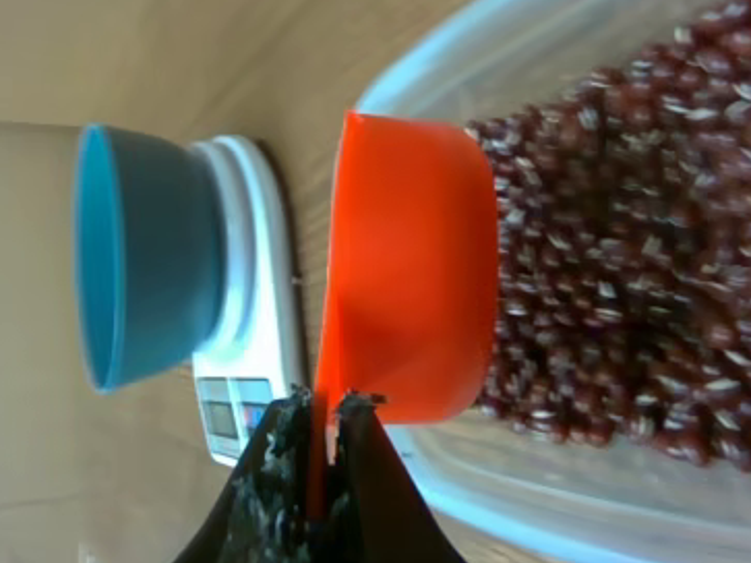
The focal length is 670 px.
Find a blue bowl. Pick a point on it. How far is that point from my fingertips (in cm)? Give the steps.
Where the fingertips would meet: pixel (336, 436), depth ~ 9.5 cm
Blue bowl: pixel (147, 203), depth ~ 36.4 cm
Forward = object depth - fingertip depth = 36.4 - 9.5 = 26.9 cm
Right of the fingertips ~ -10.3 cm
Down from the fingertips ~ -2.7 cm
Straight-line distance = sqrt(forward**2 + right**2 + down**2) = sqrt(26.9**2 + (-10.3)**2 + (-2.7)**2) = 28.9 cm
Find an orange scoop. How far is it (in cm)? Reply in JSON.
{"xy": [414, 282], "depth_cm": 11.4}
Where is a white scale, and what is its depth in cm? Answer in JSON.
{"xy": [249, 371], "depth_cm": 40.9}
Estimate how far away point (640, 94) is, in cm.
15.8
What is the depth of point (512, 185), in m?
0.191
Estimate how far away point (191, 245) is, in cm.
37.7
